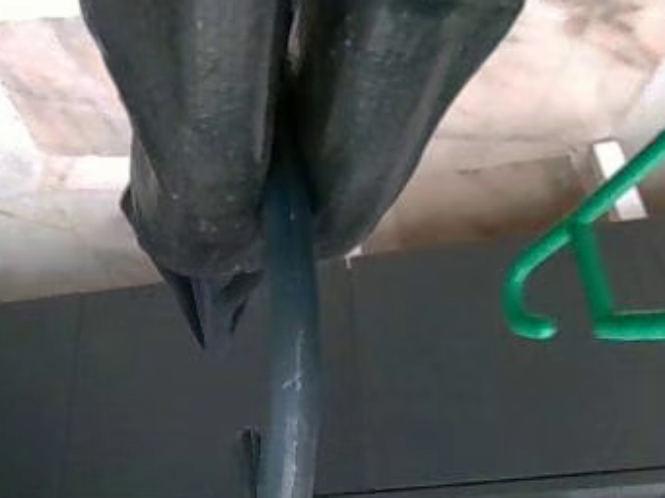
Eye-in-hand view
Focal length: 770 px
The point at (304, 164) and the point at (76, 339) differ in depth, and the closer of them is the point at (304, 164).
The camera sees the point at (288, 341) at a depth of 7.1 centimeters.
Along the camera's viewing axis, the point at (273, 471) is 7.8 centimeters out.
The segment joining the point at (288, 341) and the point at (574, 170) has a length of 120.3 centimeters.
